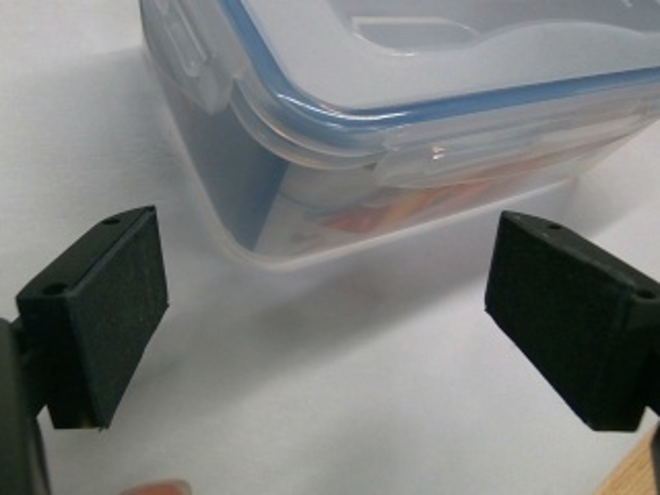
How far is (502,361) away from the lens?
160 mm

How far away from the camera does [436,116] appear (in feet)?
0.328

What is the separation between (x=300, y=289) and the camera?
0.147m

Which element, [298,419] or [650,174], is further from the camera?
[650,174]

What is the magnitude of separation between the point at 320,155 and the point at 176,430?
8.0cm

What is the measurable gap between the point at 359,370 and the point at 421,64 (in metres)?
0.088

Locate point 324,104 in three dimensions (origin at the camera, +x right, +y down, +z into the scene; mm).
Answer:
(-1, -28, 89)

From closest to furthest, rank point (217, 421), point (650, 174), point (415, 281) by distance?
point (217, 421) < point (415, 281) < point (650, 174)

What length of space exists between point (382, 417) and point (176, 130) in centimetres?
12.1

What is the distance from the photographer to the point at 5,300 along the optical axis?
0.115 meters

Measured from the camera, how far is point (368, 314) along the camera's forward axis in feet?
0.495

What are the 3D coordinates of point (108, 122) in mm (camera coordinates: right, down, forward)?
(-79, -44, 153)

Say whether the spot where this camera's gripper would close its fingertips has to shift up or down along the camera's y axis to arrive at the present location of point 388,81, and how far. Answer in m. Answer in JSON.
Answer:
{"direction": "up", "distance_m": 0.038}

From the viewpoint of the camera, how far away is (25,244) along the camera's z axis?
0.405ft

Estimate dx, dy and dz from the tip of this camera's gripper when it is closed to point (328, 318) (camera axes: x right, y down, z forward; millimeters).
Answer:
(-2, 21, 33)

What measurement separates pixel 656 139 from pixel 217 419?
28.9 centimetres

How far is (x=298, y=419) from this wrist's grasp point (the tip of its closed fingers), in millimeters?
50

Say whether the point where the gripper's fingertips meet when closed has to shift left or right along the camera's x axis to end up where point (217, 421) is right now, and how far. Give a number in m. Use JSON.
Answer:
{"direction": "left", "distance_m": 0.032}

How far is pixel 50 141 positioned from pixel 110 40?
0.056m

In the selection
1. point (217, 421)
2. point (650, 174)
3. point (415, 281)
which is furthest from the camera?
point (650, 174)

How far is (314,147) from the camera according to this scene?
0.090 m

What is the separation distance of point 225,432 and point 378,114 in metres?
0.089

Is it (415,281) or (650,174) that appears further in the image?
(650,174)

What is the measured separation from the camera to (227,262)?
0.143 metres

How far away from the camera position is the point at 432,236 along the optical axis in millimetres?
178

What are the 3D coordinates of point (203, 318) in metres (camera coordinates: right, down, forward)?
(-0.038, 0.021, 0.131)
